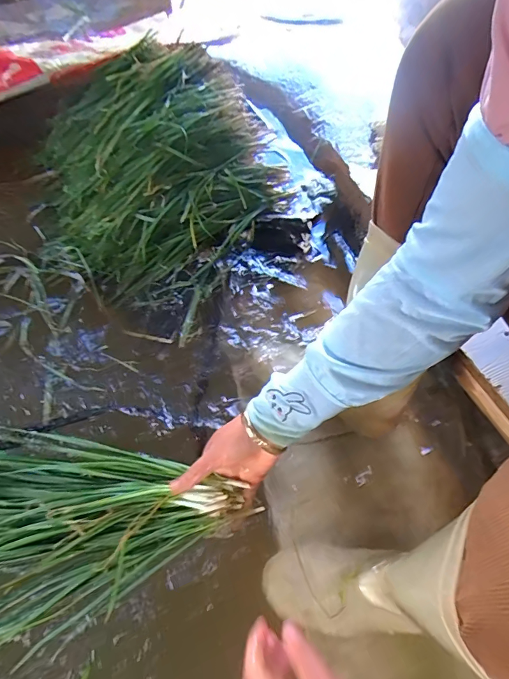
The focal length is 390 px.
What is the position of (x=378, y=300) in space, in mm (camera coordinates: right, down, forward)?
(111, -34, 351)

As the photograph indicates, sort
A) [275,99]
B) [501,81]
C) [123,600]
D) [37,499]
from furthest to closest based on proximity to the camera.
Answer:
[275,99], [37,499], [123,600], [501,81]

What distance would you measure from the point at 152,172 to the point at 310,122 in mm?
473

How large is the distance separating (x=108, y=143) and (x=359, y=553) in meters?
0.792

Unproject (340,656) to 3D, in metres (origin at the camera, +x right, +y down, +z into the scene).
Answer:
(0.097, 0.357, 0.442)

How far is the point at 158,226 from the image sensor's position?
700mm

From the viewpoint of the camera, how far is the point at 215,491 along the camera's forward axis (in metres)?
0.471

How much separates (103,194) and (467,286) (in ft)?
2.146

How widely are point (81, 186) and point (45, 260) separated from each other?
0.162m

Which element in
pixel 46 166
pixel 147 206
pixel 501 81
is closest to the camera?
pixel 501 81

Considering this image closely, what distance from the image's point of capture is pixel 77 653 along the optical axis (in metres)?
0.398

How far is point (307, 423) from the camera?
16.61 inches

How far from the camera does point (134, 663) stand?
1.281ft

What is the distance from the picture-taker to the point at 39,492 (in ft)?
1.585

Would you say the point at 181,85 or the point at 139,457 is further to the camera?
the point at 181,85

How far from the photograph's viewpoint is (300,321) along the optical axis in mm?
663

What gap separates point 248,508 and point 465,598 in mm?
291

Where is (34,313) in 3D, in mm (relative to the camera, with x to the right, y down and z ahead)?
(-356, -42, 636)

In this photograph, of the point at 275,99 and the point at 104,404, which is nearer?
the point at 104,404

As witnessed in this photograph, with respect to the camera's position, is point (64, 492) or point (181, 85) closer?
point (64, 492)

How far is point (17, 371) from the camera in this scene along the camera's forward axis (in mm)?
565

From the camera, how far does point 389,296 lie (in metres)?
0.344

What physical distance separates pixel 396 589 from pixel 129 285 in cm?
56.9
